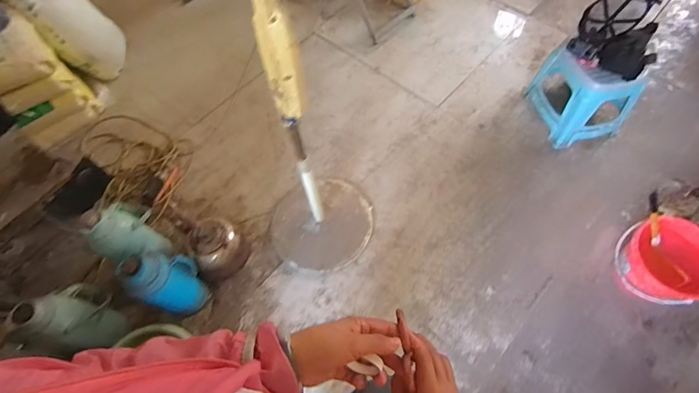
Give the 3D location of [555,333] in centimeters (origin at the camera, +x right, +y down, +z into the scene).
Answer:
(71.4, 47.4, 133.3)

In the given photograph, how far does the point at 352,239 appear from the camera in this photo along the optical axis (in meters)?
1.490

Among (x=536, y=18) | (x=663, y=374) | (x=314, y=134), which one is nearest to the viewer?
(x=663, y=374)

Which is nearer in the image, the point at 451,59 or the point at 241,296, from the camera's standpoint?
the point at 241,296

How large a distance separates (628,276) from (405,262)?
74.9 centimetres

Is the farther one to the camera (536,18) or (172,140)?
(536,18)

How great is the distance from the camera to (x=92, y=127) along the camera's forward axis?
195.1 centimetres

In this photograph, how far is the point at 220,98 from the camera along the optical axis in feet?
6.414

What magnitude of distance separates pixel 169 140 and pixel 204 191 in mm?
318

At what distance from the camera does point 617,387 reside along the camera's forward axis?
1.248 meters

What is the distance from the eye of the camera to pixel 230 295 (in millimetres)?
1493

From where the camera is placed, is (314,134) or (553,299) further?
(314,134)

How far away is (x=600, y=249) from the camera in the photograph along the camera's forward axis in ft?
4.750

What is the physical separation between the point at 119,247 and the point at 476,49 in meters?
1.879

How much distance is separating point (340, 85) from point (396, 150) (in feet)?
1.592

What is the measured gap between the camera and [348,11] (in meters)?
2.105

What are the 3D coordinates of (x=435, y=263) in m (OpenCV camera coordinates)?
(0.329, 0.256, 1.486)

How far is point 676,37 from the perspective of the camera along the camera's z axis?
2008mm

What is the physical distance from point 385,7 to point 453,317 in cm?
166.7

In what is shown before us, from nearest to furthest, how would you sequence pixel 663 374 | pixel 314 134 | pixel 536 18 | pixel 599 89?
pixel 663 374 < pixel 599 89 < pixel 314 134 < pixel 536 18

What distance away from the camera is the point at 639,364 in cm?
126.9

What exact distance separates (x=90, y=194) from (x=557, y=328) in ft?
6.590

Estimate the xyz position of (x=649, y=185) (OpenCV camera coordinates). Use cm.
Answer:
(125.4, -4.7, 159.1)
